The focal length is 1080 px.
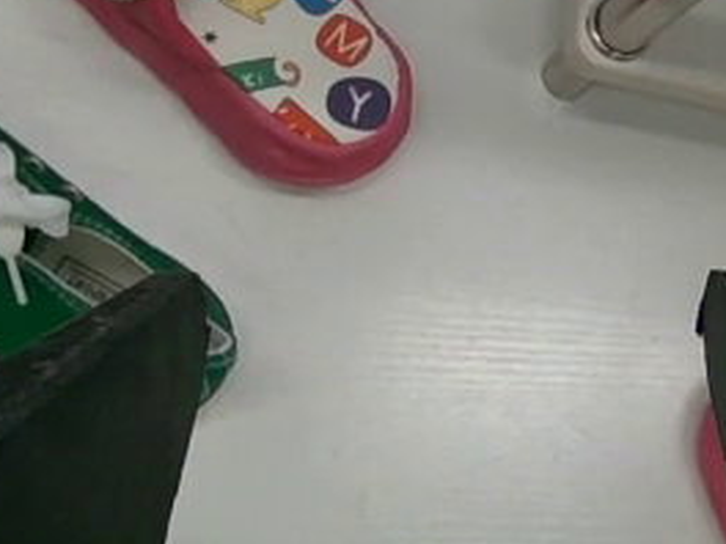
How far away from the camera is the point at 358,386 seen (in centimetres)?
46.7

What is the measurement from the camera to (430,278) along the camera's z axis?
18.93 inches

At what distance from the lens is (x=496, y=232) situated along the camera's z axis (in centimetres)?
49.1

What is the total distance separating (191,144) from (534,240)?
0.16 meters

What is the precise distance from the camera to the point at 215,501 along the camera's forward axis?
44.8cm

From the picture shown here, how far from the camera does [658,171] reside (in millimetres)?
514

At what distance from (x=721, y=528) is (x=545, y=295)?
13.4 centimetres

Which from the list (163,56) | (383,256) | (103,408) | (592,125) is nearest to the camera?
(103,408)

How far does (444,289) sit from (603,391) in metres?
0.09

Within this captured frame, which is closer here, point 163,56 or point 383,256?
point 163,56

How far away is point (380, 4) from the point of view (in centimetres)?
49.7

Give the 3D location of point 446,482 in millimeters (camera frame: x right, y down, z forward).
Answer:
(37, 89, 469)

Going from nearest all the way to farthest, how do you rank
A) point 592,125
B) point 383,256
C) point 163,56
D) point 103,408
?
point 103,408, point 163,56, point 383,256, point 592,125

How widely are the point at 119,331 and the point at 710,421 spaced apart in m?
0.42

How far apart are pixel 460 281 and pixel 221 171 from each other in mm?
115

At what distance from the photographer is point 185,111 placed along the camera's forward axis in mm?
470

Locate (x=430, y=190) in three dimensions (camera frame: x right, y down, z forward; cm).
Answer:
(3.1, -3.7, 48.8)

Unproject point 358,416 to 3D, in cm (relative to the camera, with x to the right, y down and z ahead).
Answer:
(0.0, 6.0, 46.5)

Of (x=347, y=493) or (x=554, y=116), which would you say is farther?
(x=554, y=116)

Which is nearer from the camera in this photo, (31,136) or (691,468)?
(31,136)

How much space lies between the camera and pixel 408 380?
47.2 cm

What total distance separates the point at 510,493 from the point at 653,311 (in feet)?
0.36

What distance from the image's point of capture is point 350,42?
451mm
